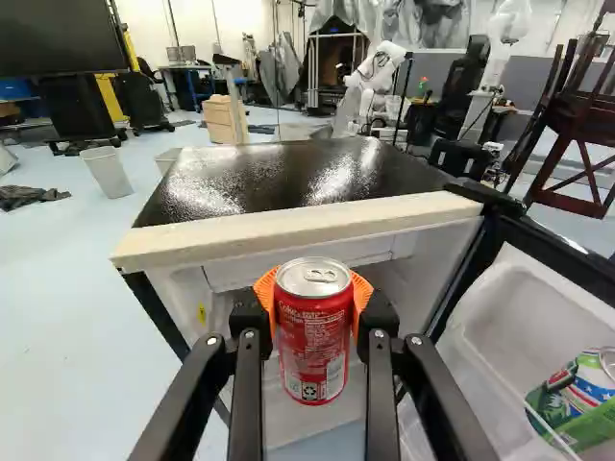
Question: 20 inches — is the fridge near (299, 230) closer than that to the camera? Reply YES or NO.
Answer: YES.

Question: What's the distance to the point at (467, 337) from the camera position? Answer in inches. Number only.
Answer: 12.7

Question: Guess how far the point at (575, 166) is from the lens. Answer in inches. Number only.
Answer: 98.2

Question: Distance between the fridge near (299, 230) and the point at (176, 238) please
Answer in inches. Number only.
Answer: 5.1

